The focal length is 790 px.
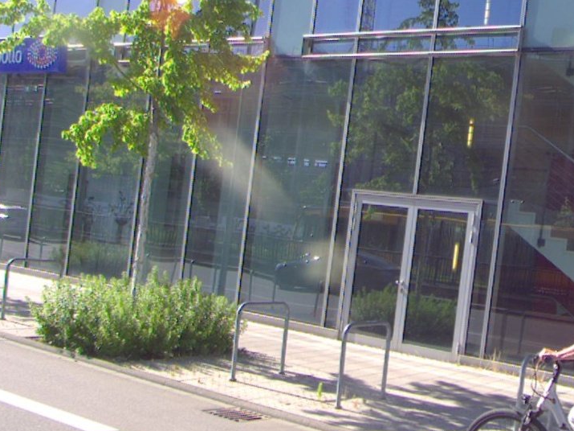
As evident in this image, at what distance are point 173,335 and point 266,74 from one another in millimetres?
6097

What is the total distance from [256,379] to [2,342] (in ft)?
11.1

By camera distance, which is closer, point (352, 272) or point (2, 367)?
point (2, 367)

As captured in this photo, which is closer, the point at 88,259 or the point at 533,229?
the point at 533,229

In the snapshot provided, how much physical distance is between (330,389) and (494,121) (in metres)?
9.39

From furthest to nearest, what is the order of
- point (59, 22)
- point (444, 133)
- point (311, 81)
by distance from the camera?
point (444, 133) → point (311, 81) → point (59, 22)

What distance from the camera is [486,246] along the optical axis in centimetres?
1137

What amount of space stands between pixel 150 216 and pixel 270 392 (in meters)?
3.25

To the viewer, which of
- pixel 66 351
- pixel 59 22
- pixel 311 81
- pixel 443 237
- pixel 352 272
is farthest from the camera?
pixel 443 237

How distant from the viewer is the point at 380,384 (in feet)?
31.5

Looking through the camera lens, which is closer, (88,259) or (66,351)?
(66,351)

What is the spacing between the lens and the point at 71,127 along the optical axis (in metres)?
11.7

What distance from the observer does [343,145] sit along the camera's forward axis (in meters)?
16.1

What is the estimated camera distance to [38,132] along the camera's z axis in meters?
18.9

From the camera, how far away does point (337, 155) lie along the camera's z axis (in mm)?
16094

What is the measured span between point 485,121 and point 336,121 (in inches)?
141

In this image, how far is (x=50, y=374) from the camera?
8640 millimetres

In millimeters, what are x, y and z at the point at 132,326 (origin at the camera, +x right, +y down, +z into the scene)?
(-1833, 1301, 9983)

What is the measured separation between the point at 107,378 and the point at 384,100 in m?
9.32

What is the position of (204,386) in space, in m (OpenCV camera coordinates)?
(-0.87, 1.78, 8.77)

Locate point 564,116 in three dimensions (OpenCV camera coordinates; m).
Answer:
(5.84, -2.01, 16.12)

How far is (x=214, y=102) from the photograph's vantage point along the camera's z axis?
1238 centimetres

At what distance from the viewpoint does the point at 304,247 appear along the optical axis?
154 feet
